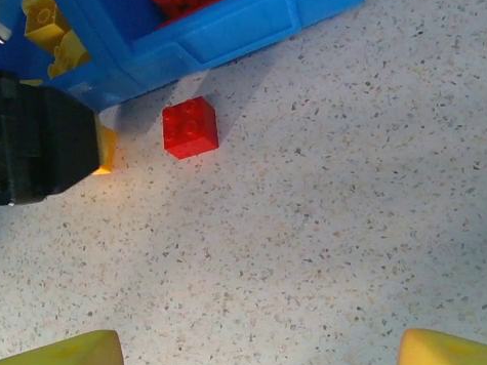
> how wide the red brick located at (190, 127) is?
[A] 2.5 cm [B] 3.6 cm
[B] 3.6 cm
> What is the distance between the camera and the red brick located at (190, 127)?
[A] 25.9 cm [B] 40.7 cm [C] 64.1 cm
[A] 25.9 cm
